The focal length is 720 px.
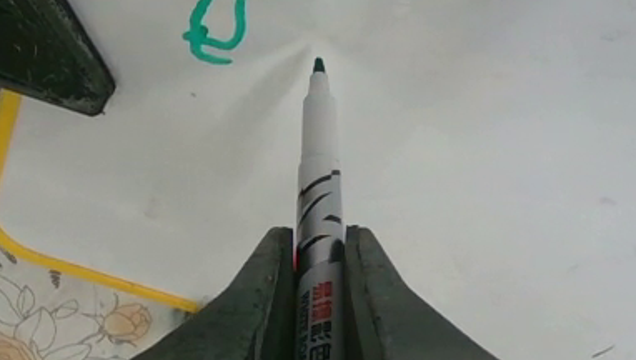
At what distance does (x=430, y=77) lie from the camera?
0.655 feet

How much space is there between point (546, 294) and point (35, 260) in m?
0.189

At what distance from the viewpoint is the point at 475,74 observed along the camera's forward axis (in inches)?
7.79

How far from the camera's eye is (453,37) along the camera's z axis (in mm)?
190

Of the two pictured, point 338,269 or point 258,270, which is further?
point 338,269

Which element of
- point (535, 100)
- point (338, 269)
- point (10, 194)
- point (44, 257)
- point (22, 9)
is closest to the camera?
point (338, 269)

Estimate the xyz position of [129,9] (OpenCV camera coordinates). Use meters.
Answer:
(-0.049, -0.045, 0.187)

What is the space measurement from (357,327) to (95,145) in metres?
0.149

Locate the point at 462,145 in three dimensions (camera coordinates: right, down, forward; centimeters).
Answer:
(4.3, -1.0, 21.7)

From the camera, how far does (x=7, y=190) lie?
24.0 cm

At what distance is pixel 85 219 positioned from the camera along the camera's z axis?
0.248m

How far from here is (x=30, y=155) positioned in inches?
8.95

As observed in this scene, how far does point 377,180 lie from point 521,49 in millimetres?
63

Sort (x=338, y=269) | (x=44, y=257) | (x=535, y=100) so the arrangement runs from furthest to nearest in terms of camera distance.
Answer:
(x=44, y=257), (x=535, y=100), (x=338, y=269)

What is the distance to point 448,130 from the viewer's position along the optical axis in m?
0.213

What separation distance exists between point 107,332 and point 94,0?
0.161 meters

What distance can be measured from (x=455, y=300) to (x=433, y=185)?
63 millimetres

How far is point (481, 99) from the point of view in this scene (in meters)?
0.204

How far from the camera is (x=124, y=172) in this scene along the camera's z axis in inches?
9.10

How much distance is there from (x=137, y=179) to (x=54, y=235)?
46 millimetres

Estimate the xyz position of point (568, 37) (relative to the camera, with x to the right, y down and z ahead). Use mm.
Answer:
(66, -38, 188)

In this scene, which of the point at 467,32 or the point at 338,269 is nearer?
the point at 338,269
